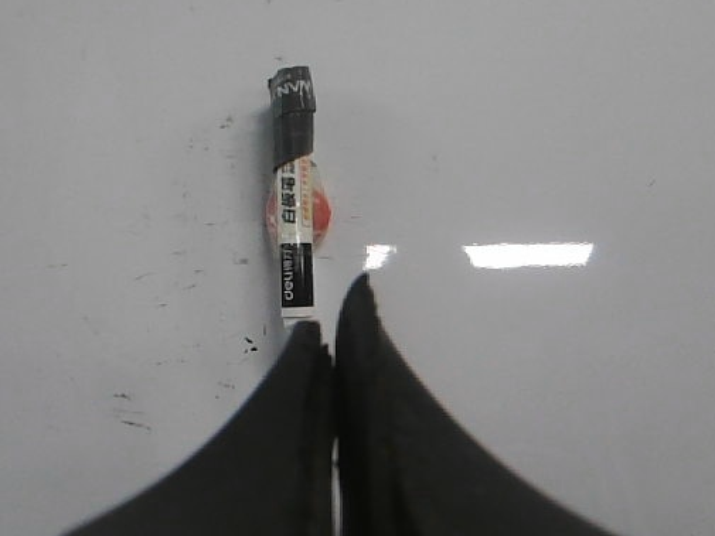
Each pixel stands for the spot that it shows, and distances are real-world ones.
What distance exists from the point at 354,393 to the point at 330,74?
0.26 m

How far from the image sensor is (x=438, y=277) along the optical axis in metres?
0.33

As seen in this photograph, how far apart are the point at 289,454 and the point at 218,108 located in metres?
0.28

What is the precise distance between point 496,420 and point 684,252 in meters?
0.12

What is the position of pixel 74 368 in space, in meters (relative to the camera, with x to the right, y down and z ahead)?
(-0.130, 0.046, 0.323)

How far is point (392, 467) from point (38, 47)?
12.85 inches

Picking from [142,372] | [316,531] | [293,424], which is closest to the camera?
[316,531]

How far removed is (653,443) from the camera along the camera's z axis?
1.094 ft

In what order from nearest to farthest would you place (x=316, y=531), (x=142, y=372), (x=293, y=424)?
(x=316, y=531) < (x=293, y=424) < (x=142, y=372)

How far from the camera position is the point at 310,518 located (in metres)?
0.07

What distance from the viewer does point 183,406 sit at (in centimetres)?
32.5

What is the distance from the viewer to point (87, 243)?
0.33m

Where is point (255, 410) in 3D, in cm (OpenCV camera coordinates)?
(-1.3, 1.8, 9.2)

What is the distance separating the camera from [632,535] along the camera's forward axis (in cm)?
33.1

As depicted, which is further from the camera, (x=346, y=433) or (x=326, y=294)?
(x=326, y=294)

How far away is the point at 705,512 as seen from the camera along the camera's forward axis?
0.33 meters

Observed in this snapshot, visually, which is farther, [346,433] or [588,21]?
[588,21]

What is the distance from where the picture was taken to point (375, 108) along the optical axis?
0.34 meters

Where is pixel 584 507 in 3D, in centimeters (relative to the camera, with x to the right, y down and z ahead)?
(10.3, 10.8, 33.1)

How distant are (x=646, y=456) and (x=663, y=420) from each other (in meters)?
0.02

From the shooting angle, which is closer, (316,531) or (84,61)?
(316,531)

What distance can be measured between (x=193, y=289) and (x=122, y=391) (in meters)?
0.06

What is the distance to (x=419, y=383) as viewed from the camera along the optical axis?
100mm
